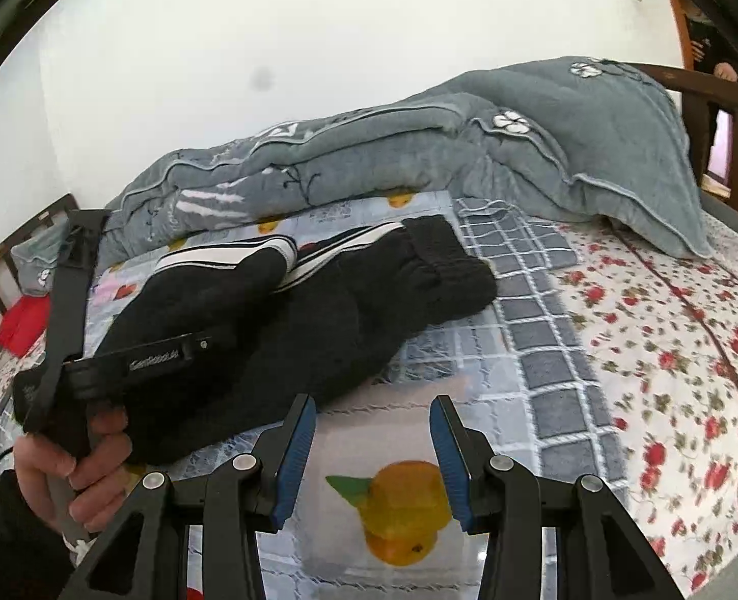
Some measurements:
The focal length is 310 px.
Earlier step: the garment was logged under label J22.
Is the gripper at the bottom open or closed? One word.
Open
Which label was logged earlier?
The label logged earlier was J22.
Need to know if the grey quilt at (366, 144) is further from the camera than the point at (274, 209). Yes or no?
no
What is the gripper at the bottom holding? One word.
Nothing
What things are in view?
A folded black garment with white stripes, a grey quilt, patterned bedding, a red item, a wooden bed frame, and a hand holding a black device are in view.
Say which is more distant from the camera: the point at (535, 248) or the point at (408, 324).
the point at (535, 248)
